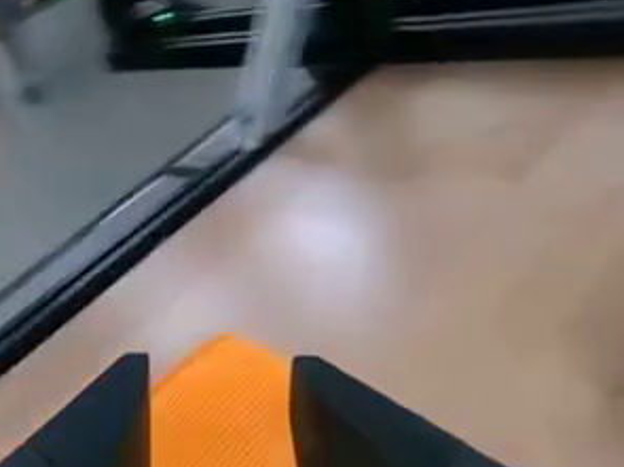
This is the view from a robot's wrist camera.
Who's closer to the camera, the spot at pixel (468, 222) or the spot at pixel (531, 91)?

The spot at pixel (468, 222)

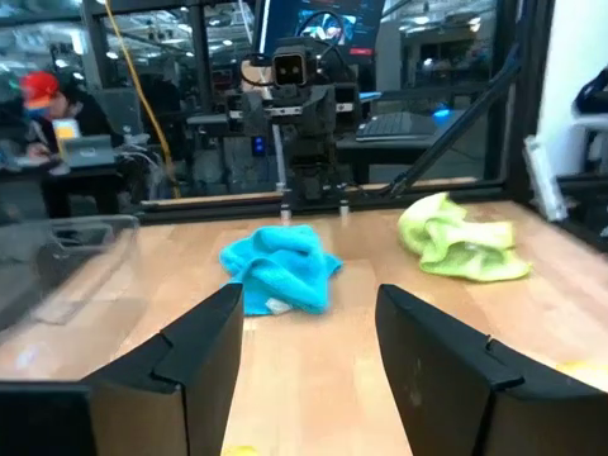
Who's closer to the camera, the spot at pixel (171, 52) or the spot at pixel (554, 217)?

The spot at pixel (554, 217)

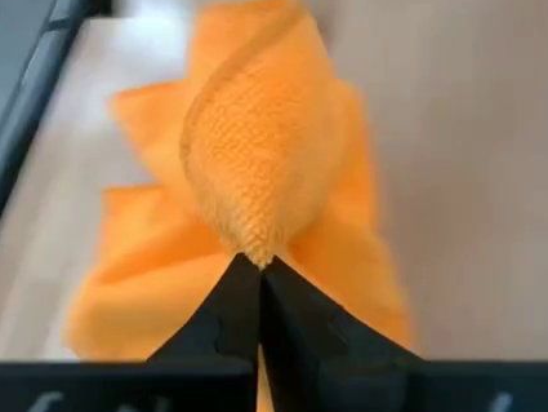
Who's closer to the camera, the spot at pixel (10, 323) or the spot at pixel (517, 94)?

The spot at pixel (517, 94)

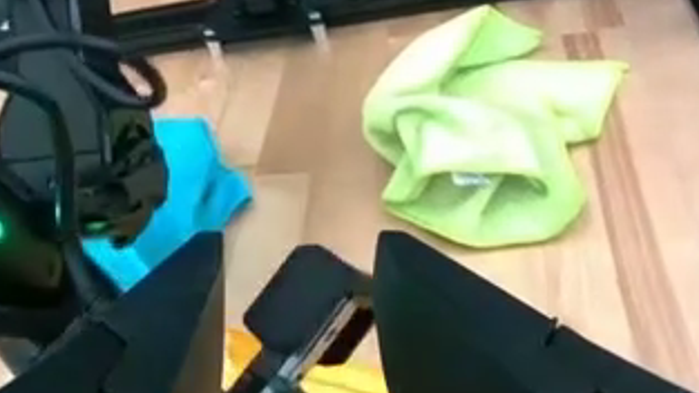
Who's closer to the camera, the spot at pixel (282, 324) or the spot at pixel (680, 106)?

The spot at pixel (282, 324)

